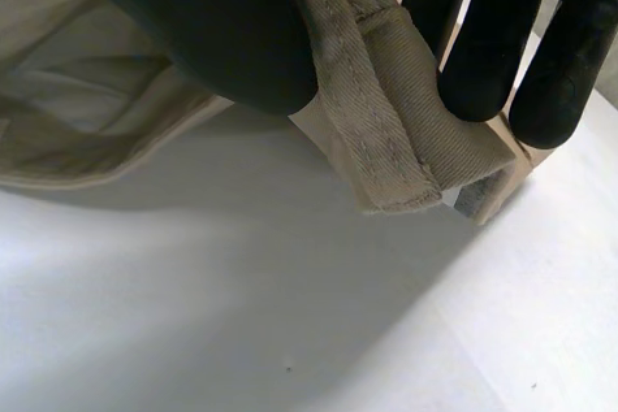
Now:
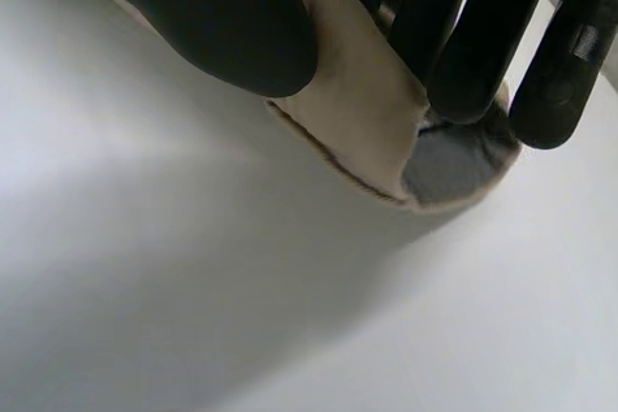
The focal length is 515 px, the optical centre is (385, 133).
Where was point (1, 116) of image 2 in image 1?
[443, 411]
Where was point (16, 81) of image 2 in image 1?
[432, 371]
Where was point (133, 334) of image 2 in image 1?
out of view
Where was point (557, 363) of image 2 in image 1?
out of view
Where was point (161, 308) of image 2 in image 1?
out of view
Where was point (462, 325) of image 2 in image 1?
out of view
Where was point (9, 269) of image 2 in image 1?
out of view
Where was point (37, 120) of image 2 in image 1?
[461, 405]
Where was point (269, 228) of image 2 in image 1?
out of view
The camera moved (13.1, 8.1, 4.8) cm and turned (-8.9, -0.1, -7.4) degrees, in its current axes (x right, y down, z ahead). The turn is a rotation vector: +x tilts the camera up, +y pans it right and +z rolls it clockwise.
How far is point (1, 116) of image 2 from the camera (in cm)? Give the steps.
In image 1: (443, 411)
Lens distortion: small
With the camera's turn undone = (443, 411) rotated by (8.9, 0.1, 7.4) degrees = (411, 320)
Disparity in x = 411 - 1 = 410 px
Pixels from centre = 411 - 385 = 26 px
Depth = (focal length * move right - pixels from centre * move ahead) / disparity = (515 * 13.1 - 26 * 4.8) / 410 = (6746.5 - 124.8) / 410 = 6621.7 / 410 = 16.2 cm
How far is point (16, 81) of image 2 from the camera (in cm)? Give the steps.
In image 1: (432, 371)
Lens distortion: small
With the camera's turn undone = (432, 371) rotated by (8.9, 0.1, 7.4) degrees = (406, 284)
Disparity in x = 406 - 16 = 390 px
Pixels from centre = 406 - 385 = 21 px
Depth = (focal length * move right - pixels from centre * move ahead) / disparity = (515 * 13.1 - 21 * 4.8) / 390 = (6746.5 - 100.8) / 390 = 6645.7 / 390 = 17.0 cm
